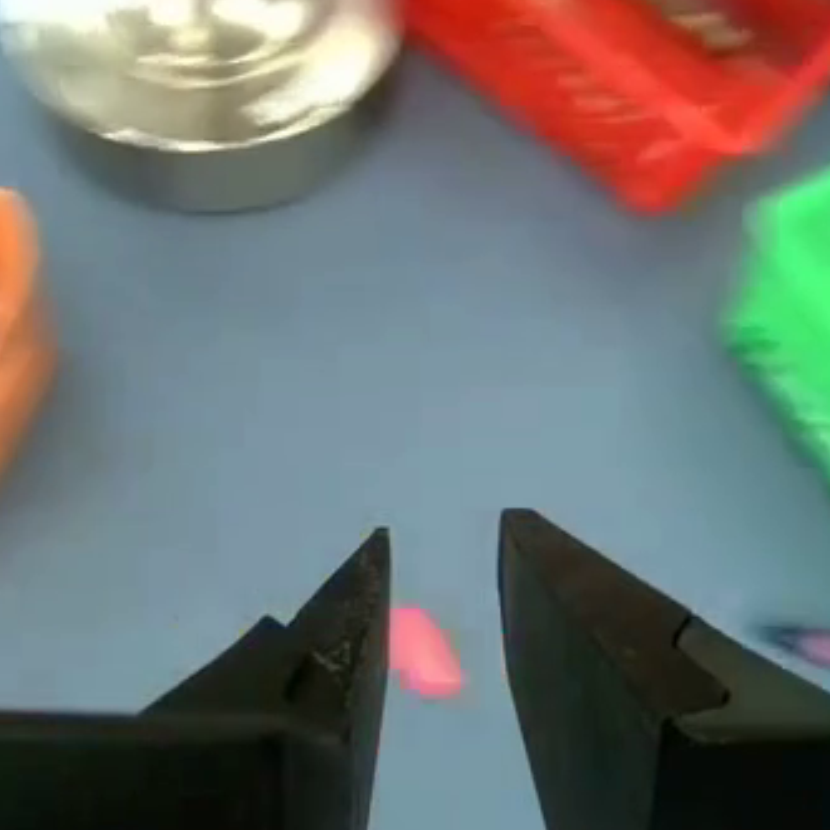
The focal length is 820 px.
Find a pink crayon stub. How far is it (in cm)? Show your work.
Pixel: (426, 662)
Endpoints: (426, 612), (426, 695)
Size in the image = 695 - 612 = 83 px
Physical size ≈ 2.2 cm
Depth = focal length * physical size / size in the image = 820 * 2.2 / 83 = 21.7 cm
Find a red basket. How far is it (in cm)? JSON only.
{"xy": [650, 106], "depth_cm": 24.1}
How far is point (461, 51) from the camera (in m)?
0.284
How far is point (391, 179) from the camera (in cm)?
28.4
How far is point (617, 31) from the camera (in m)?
0.312
